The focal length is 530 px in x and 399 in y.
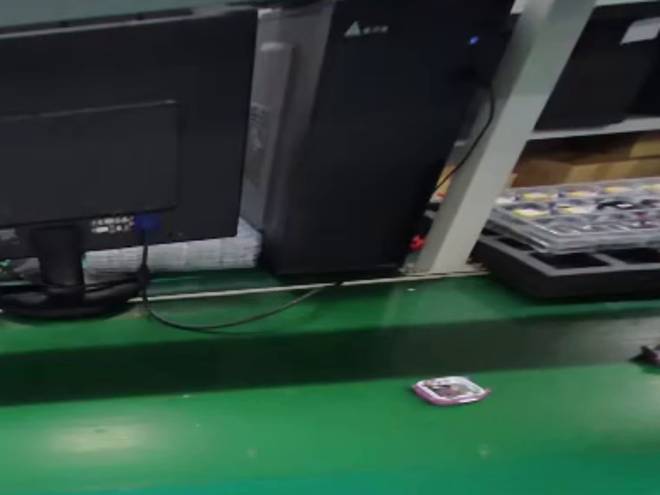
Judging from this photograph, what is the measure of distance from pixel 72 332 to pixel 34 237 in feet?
0.528

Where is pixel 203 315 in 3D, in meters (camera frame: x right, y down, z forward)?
(-0.127, 0.087, 0.635)

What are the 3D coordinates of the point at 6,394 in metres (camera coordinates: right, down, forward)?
(-0.338, 0.192, 0.516)

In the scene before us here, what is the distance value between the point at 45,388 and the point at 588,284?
0.615 meters

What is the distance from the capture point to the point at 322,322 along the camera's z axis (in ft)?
2.203

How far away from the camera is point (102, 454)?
35.7 centimetres

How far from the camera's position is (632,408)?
53.9cm

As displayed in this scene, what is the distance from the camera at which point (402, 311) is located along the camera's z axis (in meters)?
0.724

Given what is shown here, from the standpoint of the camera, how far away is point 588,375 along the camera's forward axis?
592 millimetres

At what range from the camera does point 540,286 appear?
77.2 cm

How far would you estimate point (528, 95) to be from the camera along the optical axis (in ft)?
2.408

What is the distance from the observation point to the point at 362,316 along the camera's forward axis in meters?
0.704

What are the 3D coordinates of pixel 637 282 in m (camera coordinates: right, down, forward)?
(0.306, 0.070, 0.785)

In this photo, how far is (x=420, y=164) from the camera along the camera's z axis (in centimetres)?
75.3
